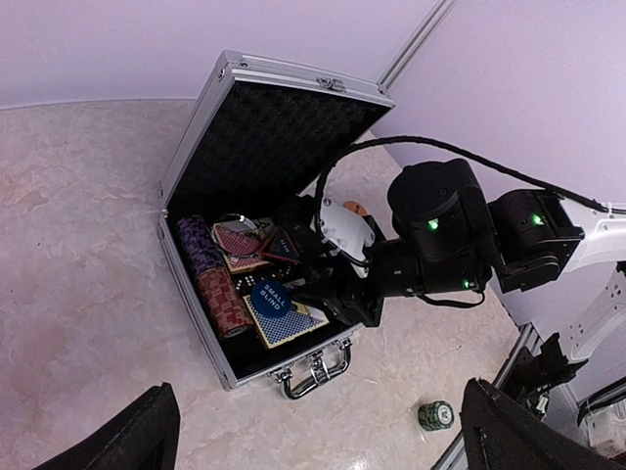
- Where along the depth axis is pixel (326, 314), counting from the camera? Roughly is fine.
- 41 centimeters
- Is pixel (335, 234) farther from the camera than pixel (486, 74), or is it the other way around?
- pixel (486, 74)
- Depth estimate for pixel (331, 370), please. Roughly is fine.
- 38 centimeters
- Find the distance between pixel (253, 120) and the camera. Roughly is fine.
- 29 centimeters
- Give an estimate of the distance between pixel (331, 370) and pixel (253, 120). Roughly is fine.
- 28 centimeters
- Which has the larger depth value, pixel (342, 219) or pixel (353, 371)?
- pixel (353, 371)
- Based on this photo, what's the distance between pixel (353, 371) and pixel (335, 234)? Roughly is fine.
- 21 centimeters
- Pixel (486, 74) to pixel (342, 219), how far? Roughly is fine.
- 67 centimeters
